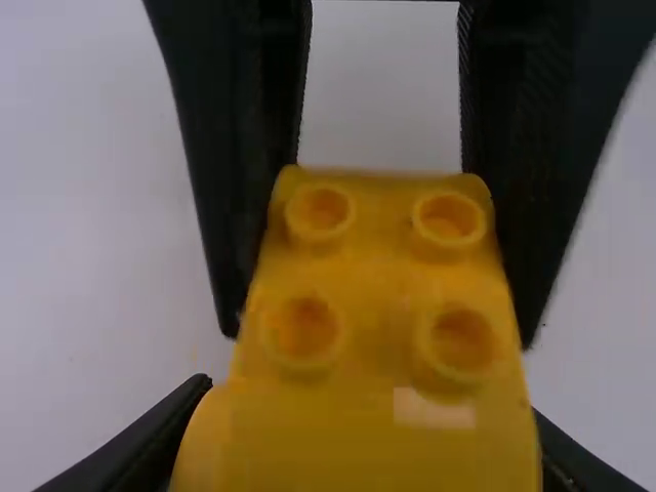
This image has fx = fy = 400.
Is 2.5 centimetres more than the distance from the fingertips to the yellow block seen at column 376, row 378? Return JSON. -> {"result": false}
